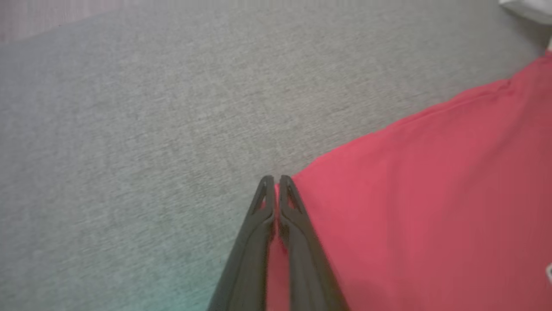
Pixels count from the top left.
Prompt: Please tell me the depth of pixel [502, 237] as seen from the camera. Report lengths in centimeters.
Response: 10.3 centimeters or so.

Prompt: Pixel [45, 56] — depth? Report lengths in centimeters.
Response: Maybe 13.2 centimeters.

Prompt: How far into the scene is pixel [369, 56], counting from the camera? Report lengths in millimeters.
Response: Its depth is about 138 millimeters.

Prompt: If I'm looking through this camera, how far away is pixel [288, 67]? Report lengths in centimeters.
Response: 13.2 centimeters from the camera.

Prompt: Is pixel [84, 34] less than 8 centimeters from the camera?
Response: No.

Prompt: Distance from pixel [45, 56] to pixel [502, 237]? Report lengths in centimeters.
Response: ~29.6 centimeters

